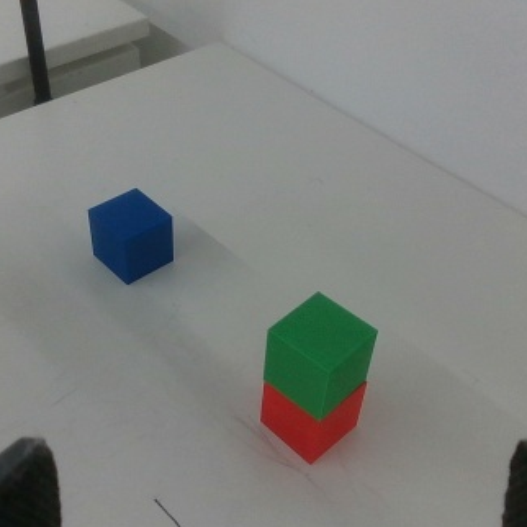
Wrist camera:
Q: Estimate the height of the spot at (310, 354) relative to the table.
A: 0.107 m
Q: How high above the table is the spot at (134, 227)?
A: 0.054 m
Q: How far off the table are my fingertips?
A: 0.348 m
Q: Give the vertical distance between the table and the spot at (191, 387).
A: 0.000 m
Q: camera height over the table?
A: 0.454 m
